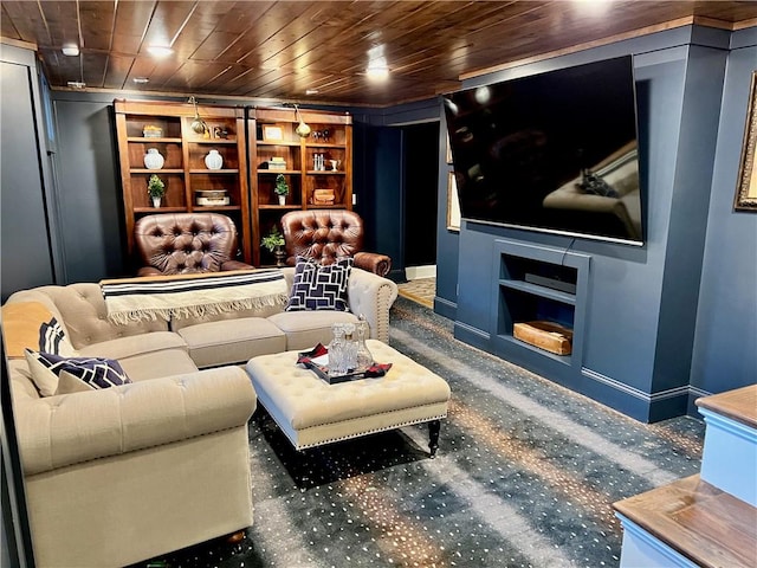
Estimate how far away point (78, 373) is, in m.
1.98
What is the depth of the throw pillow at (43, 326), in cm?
248.4
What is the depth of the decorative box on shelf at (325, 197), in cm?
597.5
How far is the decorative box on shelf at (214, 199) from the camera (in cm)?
540.6
